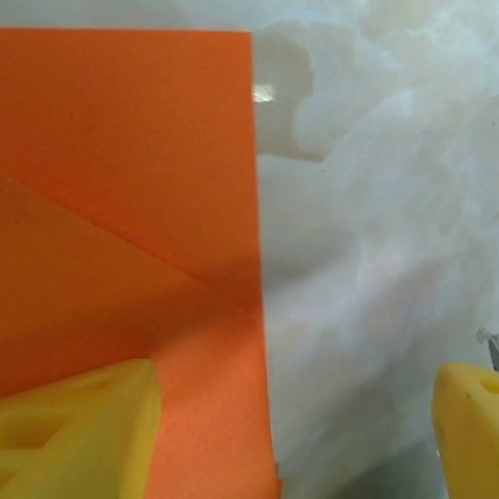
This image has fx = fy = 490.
**Question:** Figure out the three-component gripper-frame offset to the orange paper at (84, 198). (Unit: cm)
**Answer:** left by 3.5 centimeters, up by 3.9 centimeters, forward by 0.2 centimeters

